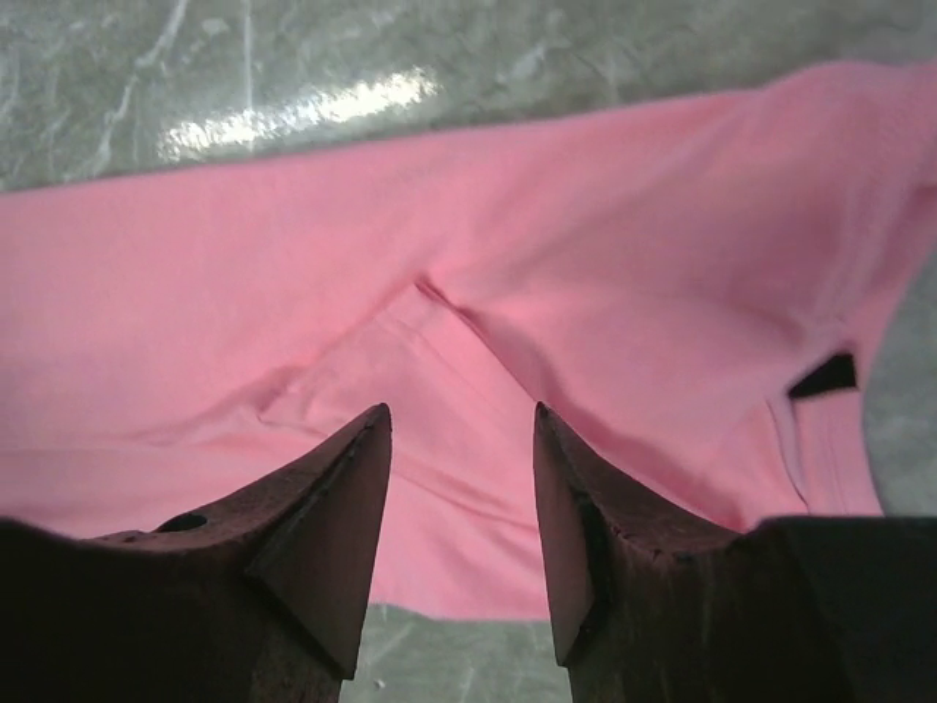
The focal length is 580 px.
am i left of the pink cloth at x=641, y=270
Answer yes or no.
yes
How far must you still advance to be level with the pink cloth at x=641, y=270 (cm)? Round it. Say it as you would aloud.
seven centimetres
